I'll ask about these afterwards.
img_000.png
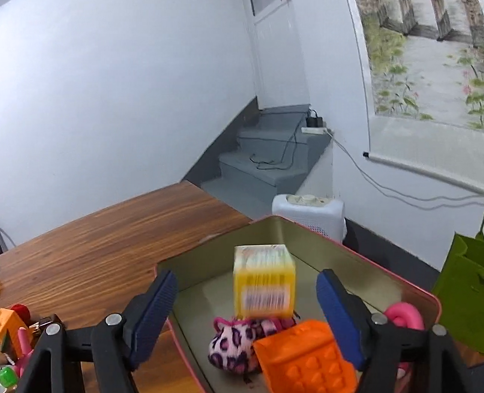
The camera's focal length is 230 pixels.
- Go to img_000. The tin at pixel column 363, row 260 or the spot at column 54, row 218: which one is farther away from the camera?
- The spot at column 54, row 218.
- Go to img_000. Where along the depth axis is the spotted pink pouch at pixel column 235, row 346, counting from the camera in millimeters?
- About 145 millimeters.
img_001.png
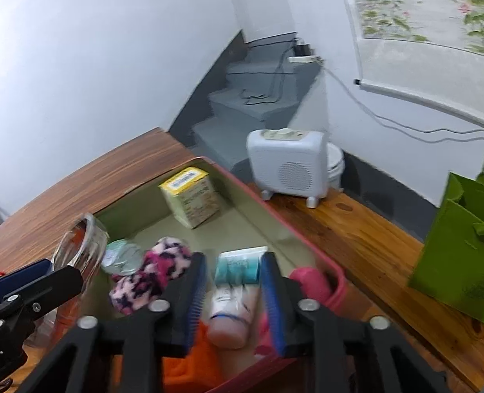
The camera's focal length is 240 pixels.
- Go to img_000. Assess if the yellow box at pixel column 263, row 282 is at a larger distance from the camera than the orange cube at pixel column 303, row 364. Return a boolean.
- True
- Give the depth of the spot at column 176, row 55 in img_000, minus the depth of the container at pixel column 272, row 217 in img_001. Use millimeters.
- 1416 millimeters.
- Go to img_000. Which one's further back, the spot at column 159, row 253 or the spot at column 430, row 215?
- The spot at column 430, row 215.
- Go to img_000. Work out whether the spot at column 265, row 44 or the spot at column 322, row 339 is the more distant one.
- The spot at column 265, row 44.
